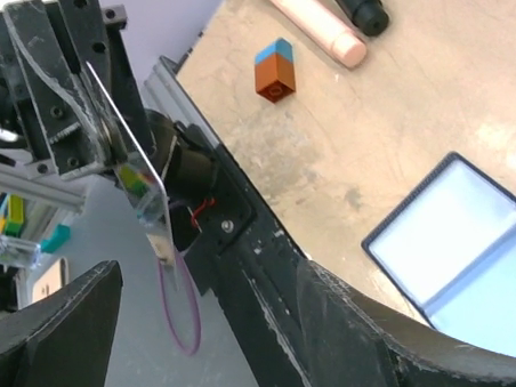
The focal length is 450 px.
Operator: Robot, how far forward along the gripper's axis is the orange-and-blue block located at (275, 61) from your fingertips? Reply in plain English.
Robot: The remaining forward travel before the fingers are even with the orange-and-blue block located at (275, 61) is 35.6 centimeters.
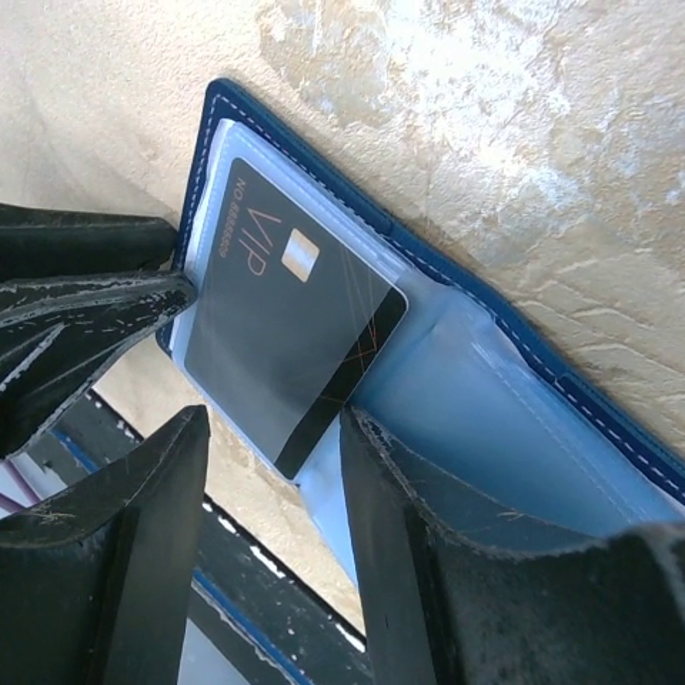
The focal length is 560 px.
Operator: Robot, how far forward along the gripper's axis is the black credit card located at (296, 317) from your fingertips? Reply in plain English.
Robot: The remaining forward travel before the fingers are even with the black credit card located at (296, 317) is 1.4 centimeters.
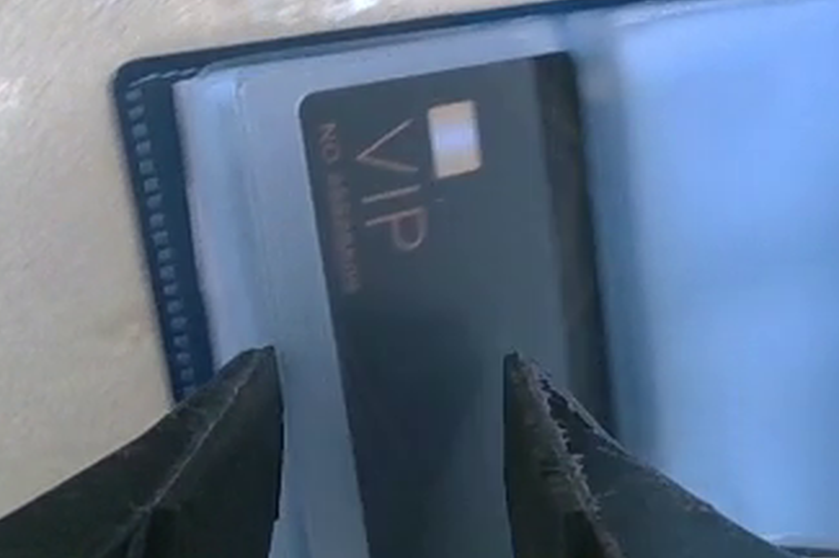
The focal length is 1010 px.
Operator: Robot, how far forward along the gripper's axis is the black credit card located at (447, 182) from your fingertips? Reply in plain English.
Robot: The remaining forward travel before the fingers are even with the black credit card located at (447, 182) is 2.9 centimeters.
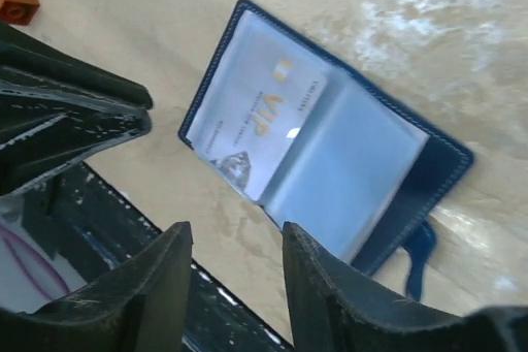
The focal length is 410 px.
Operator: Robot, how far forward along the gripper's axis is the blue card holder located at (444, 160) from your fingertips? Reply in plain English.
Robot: The remaining forward travel before the fingers are even with the blue card holder located at (444, 160) is 5.0 centimeters.
